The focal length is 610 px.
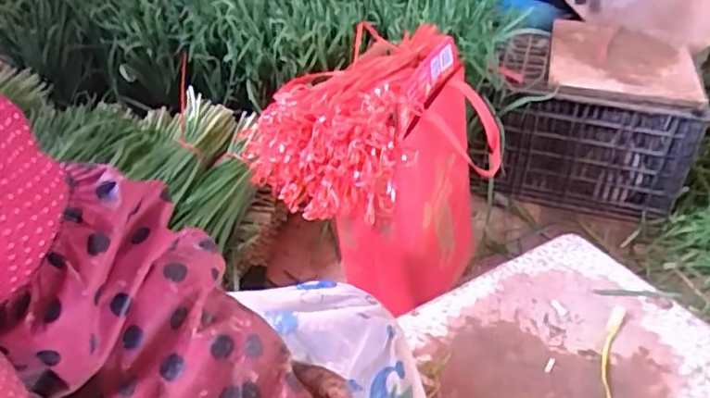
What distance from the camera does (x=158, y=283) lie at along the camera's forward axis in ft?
1.010

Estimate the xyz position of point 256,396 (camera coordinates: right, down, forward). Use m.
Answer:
(-0.047, 0.094, 0.293)

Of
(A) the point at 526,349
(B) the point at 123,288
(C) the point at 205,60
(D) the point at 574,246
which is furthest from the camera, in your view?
(C) the point at 205,60

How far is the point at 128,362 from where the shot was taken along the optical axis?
11.75 inches

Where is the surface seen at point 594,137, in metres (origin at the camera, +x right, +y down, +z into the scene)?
(0.477, -0.123, 1.223)

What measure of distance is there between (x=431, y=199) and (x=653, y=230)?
0.557 meters

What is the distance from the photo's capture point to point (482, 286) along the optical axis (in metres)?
0.805

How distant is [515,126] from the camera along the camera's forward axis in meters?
1.246

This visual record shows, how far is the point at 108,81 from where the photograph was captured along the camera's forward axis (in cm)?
122.6

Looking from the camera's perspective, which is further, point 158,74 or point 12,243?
point 158,74

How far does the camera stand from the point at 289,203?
2.736ft

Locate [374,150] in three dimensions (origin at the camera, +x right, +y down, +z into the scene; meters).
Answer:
(0.025, -0.060, 0.759)

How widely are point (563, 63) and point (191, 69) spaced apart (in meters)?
0.743

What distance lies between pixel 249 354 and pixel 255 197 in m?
0.829

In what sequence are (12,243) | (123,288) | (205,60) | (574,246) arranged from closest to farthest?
(12,243) → (123,288) → (574,246) → (205,60)

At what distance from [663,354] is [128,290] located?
2.112 ft

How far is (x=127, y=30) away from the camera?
1139 mm

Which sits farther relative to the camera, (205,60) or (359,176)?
(205,60)

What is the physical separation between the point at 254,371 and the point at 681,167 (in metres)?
1.120

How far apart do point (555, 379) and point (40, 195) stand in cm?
59.4

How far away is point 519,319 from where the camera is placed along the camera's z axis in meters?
0.770

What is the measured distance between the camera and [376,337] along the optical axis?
0.581 metres

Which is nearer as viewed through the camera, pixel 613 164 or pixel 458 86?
pixel 458 86
